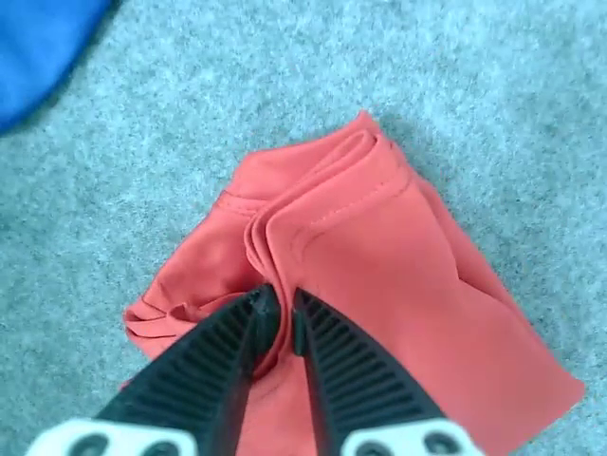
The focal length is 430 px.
**Question:** is the surface at x=455, y=174 closer than 85 mm to the camera
(Y/N)
**Answer:** N

**Question:** How far apart are the surface at x=116, y=226 and the surface at x=237, y=67 in real space, point to point, in millimetres? Number only.
**Answer:** 81

**Question:** how far is the surface at x=455, y=174 from the surface at x=129, y=432 in real life
(in millimetres) Number only.
**Answer:** 150

**Question:** Let me know the depth of the surface at x=116, y=226. (in millimetres) Number only.
**Answer:** 177

**Question:** What's farther from the viewpoint: the surface at x=268, y=47 or the surface at x=129, y=432?
**Answer:** surface at x=268, y=47

**Question:** If you stretched a string from the surface at x=532, y=68 straight to the surface at x=268, y=47, how long would it be, in millimetres? Number only.
**Answer:** 103

**Question:** If I'm looking through this camera, how far away is the surface at x=436, y=186, in millimetres? Number only.
**Answer:** 178

